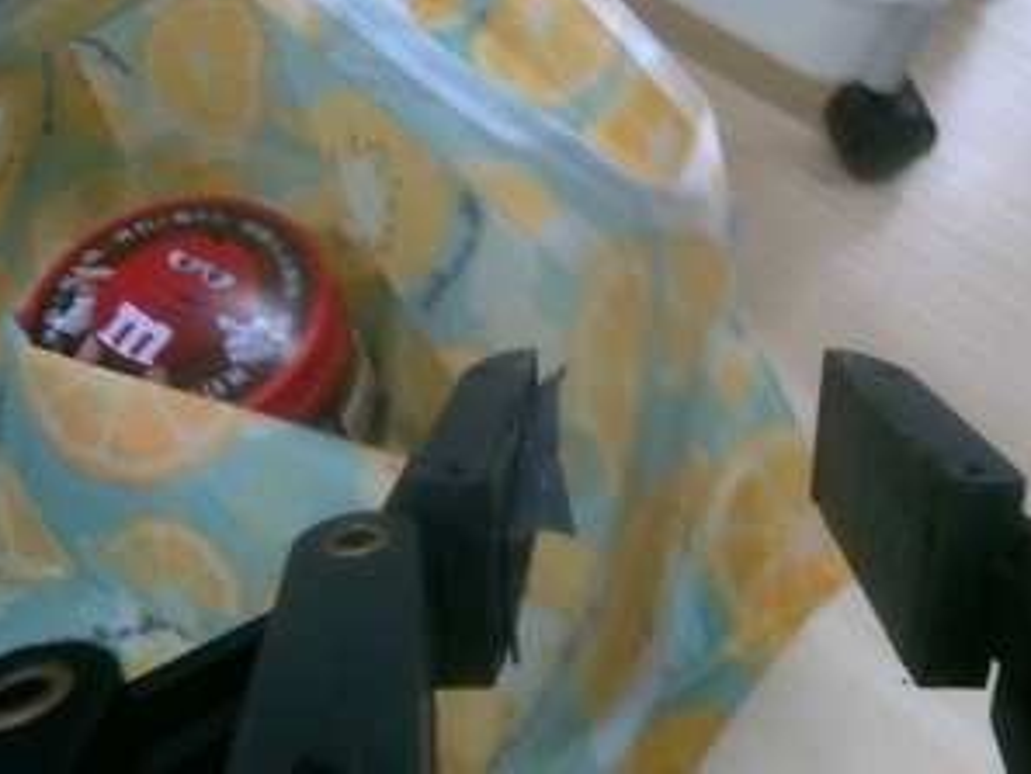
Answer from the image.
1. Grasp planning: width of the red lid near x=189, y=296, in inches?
2.6 in wide.
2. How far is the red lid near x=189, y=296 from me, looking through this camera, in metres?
The depth is 0.163 m.
